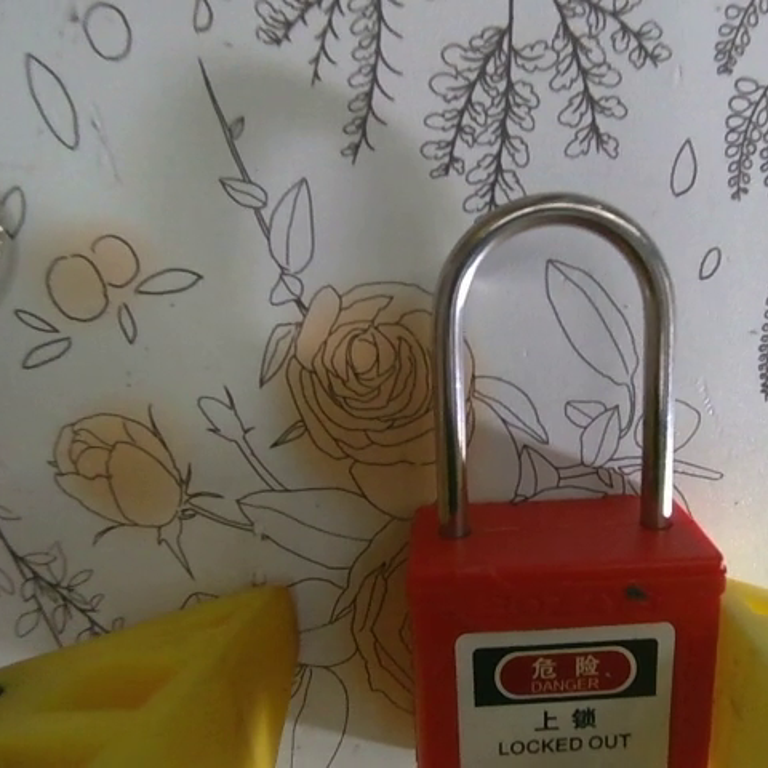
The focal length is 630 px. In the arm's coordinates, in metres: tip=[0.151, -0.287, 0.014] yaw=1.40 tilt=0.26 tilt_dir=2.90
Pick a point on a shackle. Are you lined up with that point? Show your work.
Shackle: pixel (532, 212)
Where the gripper would land: (487, 613)
Gap right in the image ≈ 0.005 m
Gap up in the image ≈ 0.058 m
Image right, in the arm's axes = (cos(yaw), sin(yaw)) = (cos(1.40), sin(1.40)) = (0.170, 0.985)
Image up, in the arm's axes = (-sin(yaw), cos(yaw)) = (-0.985, 0.170)
Move = gap right × image right + gap up × image up = 0.005 × (0.170, 0.985) + 0.058 × (-0.985, 0.170) = (-0.056, 0.015) m
New position = tip + move = (0.151, -0.287) + (-0.056, 0.015) = (0.095, -0.272) m
Distance to move = √((-0.056)² + 0.015²) = 0.058 m
Lined up (within 0.02 m)? 0.058 ≥ 0.02, so no
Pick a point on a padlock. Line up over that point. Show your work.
Padlock: pixel (564, 616)
Where the gripper would land: (487, 613)
Gap right in the image ≈ 0.008 m
Gap up in the image ≈ 0.010 m
Image right, in the arm's axes = (cos(yaw), sin(yaw)) = (cos(1.40), sin(1.40)) = (0.170, 0.985)
Image up, in the arm's axes = (-sin(yaw), cos(yaw)) = (-0.985, 0.170)
Move = gap right × image right + gap up × image up = 0.008 × (0.170, 0.985) + 0.010 × (-0.985, 0.170) = (-0.008, 0.010) m
New position = tip + move = (0.151, -0.287) + (-0.008, 0.010) = (0.143, -0.277) m
Distance to move = √((-0.008)² + 0.010²) = 0.013 m
Lined up to begin with (within 0.02 m)? 0.013 < 0.02, so yes
